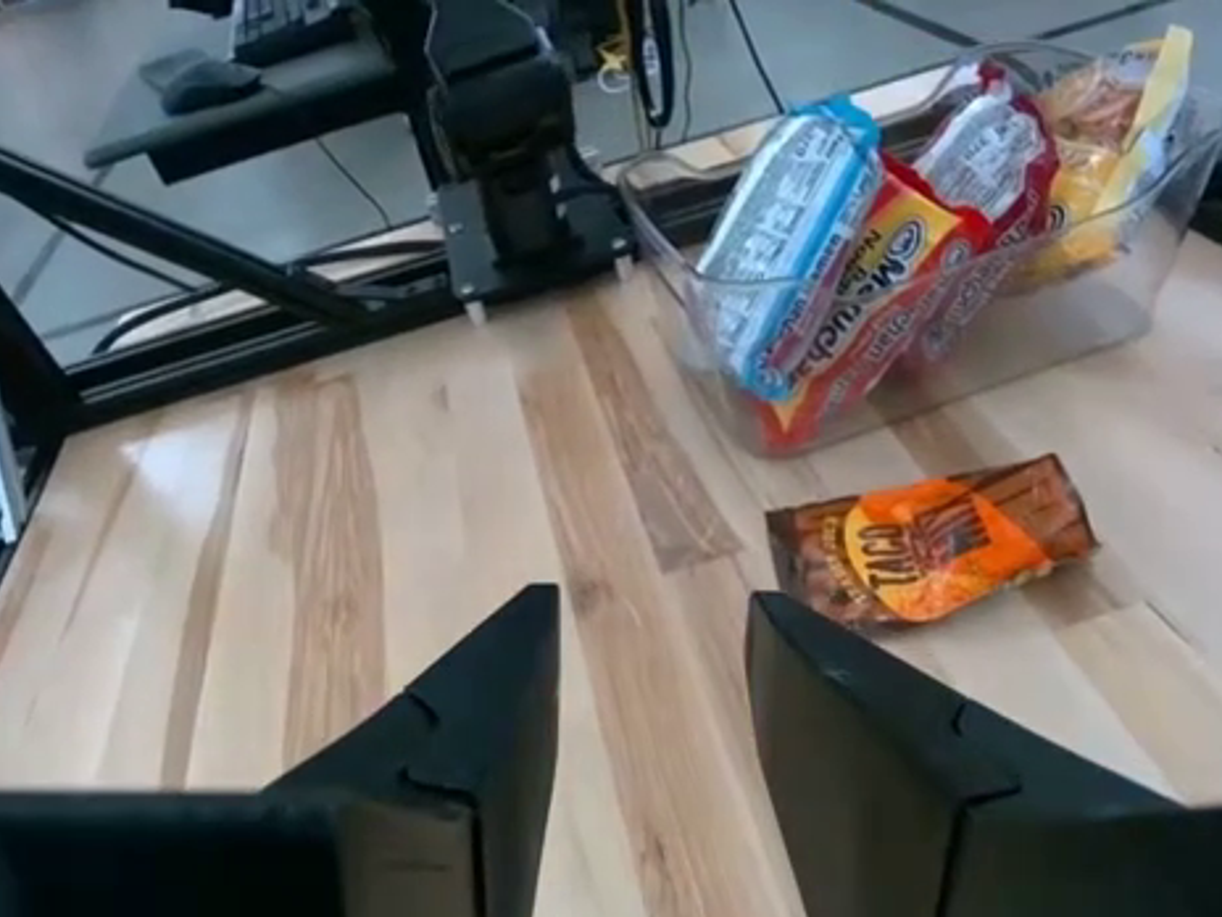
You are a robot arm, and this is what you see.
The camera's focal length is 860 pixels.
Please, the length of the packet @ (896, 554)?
119 millimetres, roughly.

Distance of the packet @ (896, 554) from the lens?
It's roughly 362 millimetres from the lens.

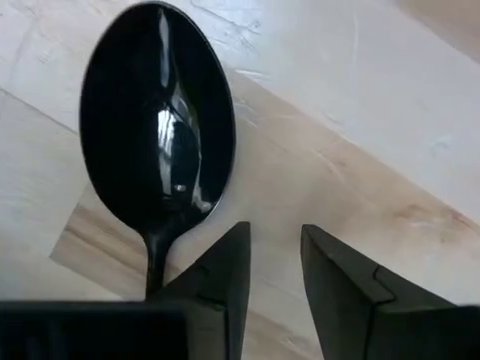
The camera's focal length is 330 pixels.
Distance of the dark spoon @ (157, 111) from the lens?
It's roughly 96 millimetres from the lens.

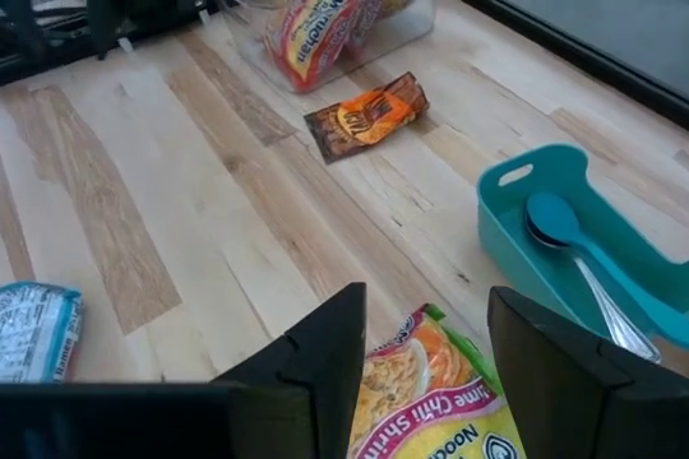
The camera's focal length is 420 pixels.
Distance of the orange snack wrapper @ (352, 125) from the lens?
It's roughly 434 millimetres from the lens.

